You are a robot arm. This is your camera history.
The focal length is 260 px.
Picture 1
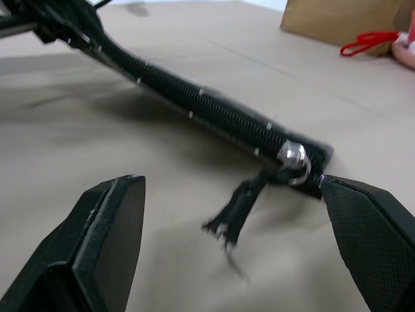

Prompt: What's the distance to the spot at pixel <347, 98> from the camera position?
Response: about 302 millimetres

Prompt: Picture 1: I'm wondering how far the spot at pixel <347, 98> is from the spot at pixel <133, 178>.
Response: about 296 millimetres

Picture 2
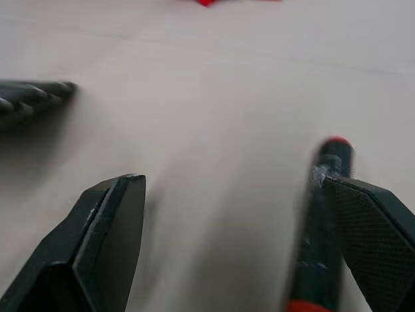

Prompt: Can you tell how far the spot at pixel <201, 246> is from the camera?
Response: about 102 millimetres

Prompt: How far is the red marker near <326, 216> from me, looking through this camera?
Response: about 93 millimetres

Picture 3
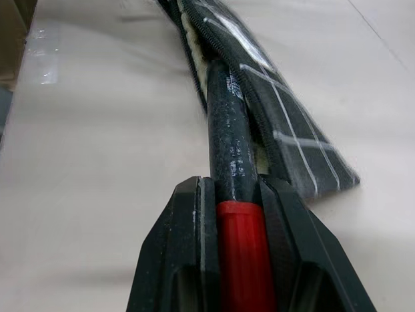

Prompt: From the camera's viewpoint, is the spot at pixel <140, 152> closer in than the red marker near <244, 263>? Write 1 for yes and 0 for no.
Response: 0

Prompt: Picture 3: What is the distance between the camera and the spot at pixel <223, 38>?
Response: about 134 millimetres

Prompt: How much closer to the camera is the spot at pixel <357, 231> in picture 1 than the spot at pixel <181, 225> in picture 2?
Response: 30 millimetres

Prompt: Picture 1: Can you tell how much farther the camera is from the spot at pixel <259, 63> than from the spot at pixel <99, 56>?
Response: about 196 millimetres

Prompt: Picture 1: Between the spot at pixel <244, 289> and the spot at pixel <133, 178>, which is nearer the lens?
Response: the spot at pixel <133, 178>

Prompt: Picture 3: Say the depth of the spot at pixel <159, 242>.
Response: about 64 millimetres

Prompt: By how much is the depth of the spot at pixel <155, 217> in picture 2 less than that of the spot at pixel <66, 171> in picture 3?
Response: 67 millimetres

